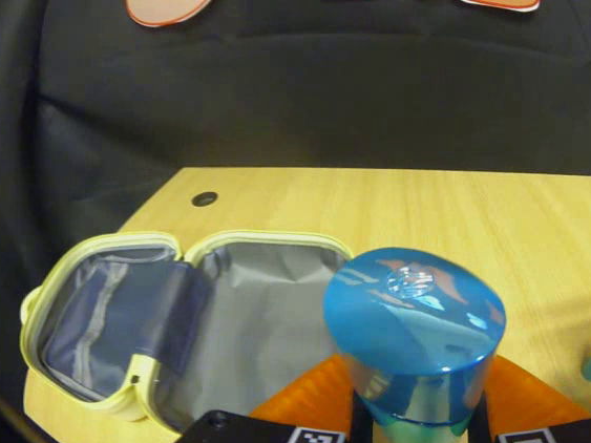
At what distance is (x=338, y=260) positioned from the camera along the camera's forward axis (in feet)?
1.374

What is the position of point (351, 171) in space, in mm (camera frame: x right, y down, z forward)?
(115, -119, 696)

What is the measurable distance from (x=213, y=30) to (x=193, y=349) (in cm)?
57.8

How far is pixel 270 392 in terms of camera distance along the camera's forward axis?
1.030ft

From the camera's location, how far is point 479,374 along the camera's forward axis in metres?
0.065

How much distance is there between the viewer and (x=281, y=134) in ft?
2.180

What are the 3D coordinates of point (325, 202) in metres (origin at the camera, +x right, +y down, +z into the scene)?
(0.056, -0.040, 0.619)

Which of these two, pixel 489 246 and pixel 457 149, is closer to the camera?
pixel 489 246

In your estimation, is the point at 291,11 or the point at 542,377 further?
the point at 291,11

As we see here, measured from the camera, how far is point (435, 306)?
0.234 feet

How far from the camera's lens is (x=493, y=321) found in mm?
65

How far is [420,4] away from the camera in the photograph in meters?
0.412

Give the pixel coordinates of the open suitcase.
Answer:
(117,320)

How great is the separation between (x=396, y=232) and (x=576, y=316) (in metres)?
0.313

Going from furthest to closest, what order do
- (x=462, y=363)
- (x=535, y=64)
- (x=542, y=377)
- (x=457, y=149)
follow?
(x=457, y=149) > (x=535, y=64) > (x=542, y=377) > (x=462, y=363)

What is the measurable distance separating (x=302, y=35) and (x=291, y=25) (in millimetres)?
30

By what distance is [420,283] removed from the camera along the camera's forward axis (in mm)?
77

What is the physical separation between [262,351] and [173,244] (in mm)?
199
